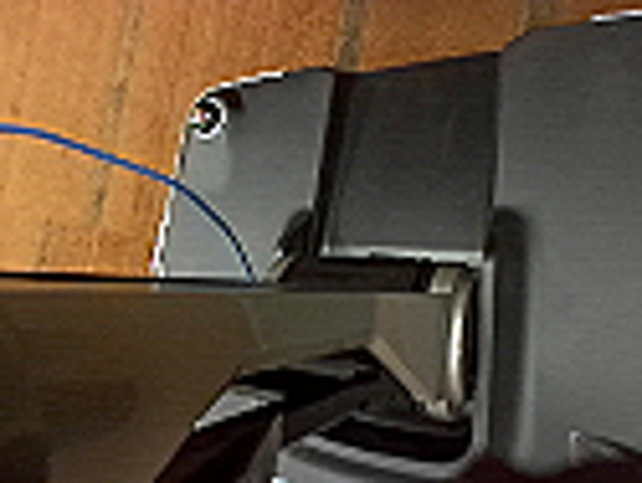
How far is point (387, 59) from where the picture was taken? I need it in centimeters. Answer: 79.5
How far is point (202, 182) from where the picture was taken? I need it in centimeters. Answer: 60.2
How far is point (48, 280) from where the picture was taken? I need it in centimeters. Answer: 14.0
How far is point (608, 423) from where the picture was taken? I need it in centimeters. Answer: 33.3
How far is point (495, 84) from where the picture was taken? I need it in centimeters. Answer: 46.9
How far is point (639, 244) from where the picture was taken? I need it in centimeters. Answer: 34.9
